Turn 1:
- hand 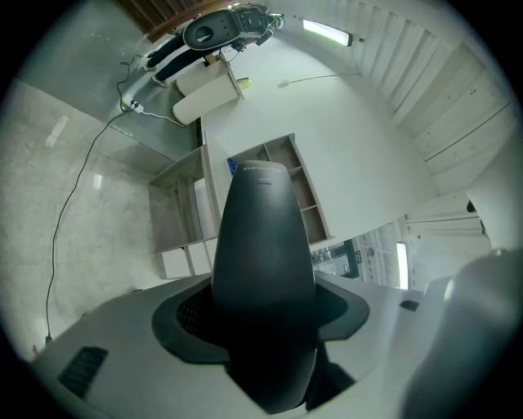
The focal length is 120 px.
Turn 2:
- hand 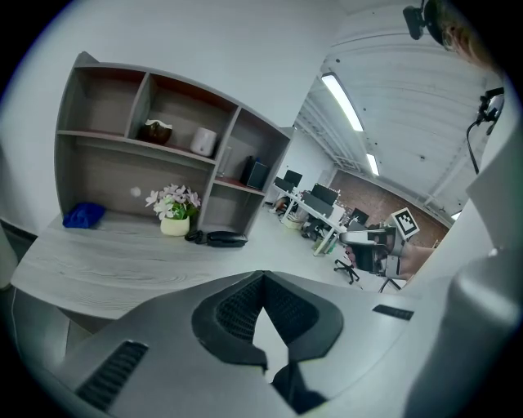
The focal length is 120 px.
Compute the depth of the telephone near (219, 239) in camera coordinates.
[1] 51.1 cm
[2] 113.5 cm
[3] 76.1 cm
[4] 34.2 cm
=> 1
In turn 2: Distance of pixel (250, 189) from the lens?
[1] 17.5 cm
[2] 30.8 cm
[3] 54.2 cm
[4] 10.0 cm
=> 3
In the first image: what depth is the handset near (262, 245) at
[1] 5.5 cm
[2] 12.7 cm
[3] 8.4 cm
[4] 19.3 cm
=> 3
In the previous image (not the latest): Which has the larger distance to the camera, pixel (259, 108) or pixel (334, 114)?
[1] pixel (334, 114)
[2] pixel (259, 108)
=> 2
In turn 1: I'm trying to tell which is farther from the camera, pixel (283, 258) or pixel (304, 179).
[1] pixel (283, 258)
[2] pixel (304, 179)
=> 2
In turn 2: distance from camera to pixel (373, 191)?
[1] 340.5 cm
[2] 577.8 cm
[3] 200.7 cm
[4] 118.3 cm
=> 1
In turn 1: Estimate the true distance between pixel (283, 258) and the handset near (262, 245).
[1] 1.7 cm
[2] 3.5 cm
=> 1
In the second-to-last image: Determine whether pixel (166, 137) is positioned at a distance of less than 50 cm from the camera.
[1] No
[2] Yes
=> 1
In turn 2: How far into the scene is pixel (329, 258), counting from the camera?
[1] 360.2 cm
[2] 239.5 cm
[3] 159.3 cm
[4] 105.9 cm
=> 2
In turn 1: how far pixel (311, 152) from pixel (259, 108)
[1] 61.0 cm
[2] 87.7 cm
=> 2
